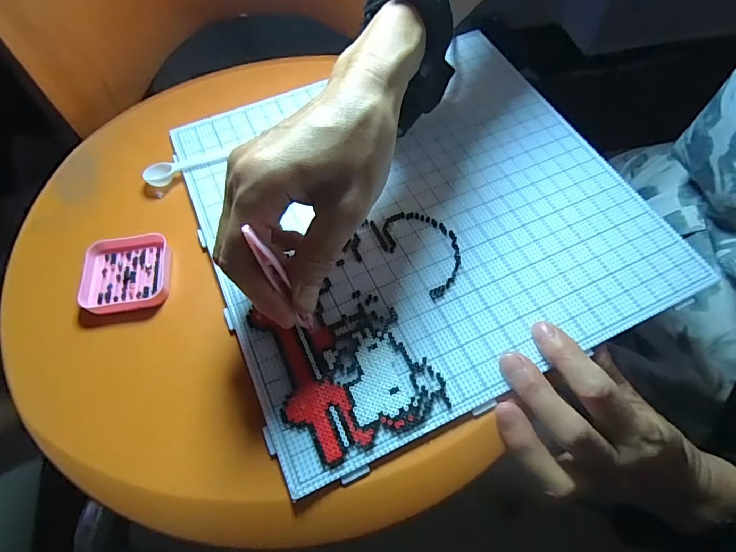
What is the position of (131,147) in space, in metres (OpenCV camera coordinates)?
(-0.181, -0.099, 0.322)

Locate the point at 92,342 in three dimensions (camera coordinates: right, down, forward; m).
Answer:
(-0.161, 0.039, 0.247)

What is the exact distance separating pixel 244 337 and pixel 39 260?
152mm

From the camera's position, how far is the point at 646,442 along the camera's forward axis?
0.212 m

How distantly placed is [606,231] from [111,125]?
371mm

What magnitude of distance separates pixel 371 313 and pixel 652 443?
160 millimetres

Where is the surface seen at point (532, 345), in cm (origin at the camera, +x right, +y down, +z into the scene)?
(9.4, 4.0, 23.8)

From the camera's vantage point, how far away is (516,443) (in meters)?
0.213

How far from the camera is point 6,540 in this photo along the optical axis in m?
0.583

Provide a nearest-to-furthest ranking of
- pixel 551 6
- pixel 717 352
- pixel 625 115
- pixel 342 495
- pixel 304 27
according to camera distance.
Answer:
pixel 342 495, pixel 717 352, pixel 304 27, pixel 551 6, pixel 625 115

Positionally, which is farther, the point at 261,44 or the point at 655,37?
the point at 655,37

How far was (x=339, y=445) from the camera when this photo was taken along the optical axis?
213mm

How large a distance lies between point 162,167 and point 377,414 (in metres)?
0.230

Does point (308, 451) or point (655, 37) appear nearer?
point (308, 451)

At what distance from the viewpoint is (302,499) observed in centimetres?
20.4

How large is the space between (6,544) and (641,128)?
137.9cm

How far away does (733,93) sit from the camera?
25.3 centimetres

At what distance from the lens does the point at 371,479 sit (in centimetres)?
21.1

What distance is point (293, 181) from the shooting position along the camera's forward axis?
188mm

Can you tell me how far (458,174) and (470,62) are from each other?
0.407 ft

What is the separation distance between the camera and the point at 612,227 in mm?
273

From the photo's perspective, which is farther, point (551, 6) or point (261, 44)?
point (551, 6)

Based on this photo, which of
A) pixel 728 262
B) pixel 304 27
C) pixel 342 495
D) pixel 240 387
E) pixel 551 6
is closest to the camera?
pixel 342 495
